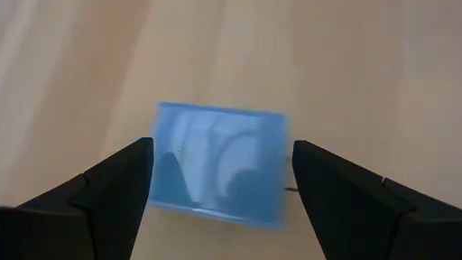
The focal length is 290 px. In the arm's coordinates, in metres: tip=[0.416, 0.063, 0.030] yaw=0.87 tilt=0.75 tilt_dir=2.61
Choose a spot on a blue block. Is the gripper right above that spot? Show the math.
Blue block: pixel (217, 162)
Where the gripper would land: (223, 154)
Offset right in the picture: about -0.002 m
Offset up in the picture: about -0.003 m
Picture right, in the arm's axes = (cos(yaw), sin(yaw)) = (cos(0.87), sin(0.87)) = (0.645, 0.764)
Picture up, in the arm's axes = (-sin(yaw), cos(yaw)) = (-0.764, 0.645)
Move = offset right * picture right + offset up * picture up = -0.002 * (0.645, 0.764) + (-0.003) * (-0.764, 0.645) = (0.001, -0.003) m
New position = tip + move = (0.416, 0.063) + (0.001, -0.003) = (0.417, 0.060) m
Distance to move = sqrt(0.001^2 + (-0.003)^2) = 0.003 m
Lined up (within 0.02 m)? 0.003 < 0.02, so yes
